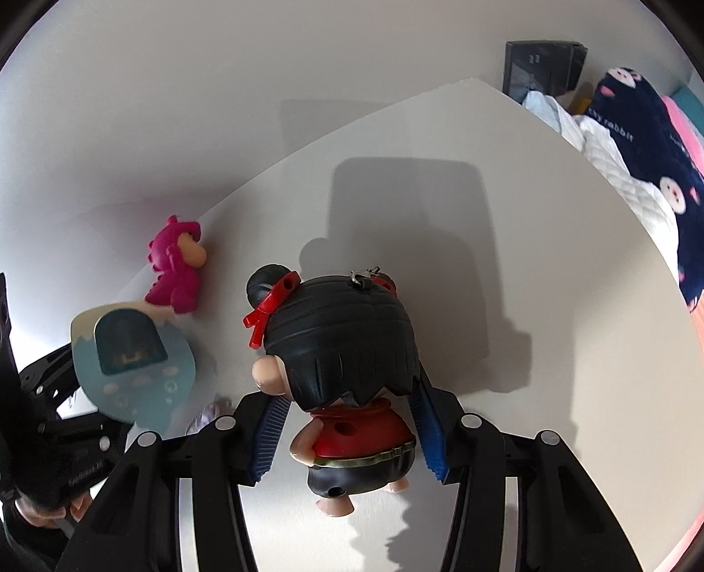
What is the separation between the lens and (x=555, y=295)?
4.46 inches

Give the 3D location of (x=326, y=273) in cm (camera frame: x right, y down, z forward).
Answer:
(-1.3, -0.6, 14.1)

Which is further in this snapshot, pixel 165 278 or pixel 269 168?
pixel 269 168

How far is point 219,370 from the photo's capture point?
13.6 centimetres

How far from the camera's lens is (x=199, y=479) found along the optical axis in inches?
1.84

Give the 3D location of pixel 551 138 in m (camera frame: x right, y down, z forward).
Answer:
(0.148, -0.112, 0.145)

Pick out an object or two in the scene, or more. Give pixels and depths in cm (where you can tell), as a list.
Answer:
- navy printed fabric (643,176)
- red bow (276,302): 9.5 cm
- white tabletop (553,249): 12.1 cm

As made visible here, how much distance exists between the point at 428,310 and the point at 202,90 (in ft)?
0.62

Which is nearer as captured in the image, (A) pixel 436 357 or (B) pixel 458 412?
(B) pixel 458 412

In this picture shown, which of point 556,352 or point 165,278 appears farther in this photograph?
point 165,278

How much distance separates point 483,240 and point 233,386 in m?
0.15

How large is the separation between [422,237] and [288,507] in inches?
6.02

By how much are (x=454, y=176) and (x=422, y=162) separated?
0.02m

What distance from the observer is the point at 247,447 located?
6.6 centimetres

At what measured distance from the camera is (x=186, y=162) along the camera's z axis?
161 mm

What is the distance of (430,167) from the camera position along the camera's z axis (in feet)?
0.49

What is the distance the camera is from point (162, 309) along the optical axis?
5.15 inches

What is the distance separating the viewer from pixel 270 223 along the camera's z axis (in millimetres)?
162
